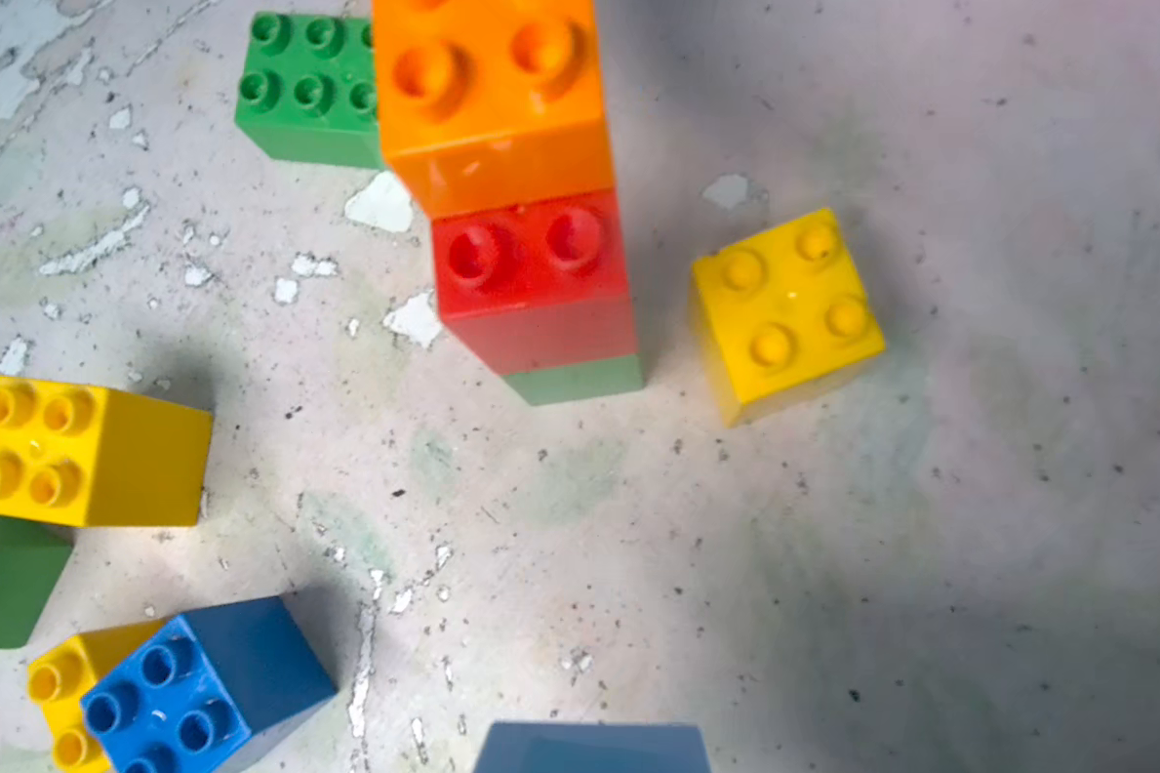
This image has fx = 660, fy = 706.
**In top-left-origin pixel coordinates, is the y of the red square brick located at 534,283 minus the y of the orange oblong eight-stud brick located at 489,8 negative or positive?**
positive

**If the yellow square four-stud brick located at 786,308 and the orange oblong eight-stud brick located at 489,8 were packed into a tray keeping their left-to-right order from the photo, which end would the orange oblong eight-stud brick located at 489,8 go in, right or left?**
left

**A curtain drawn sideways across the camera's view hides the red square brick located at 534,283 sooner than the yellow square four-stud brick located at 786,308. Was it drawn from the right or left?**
left

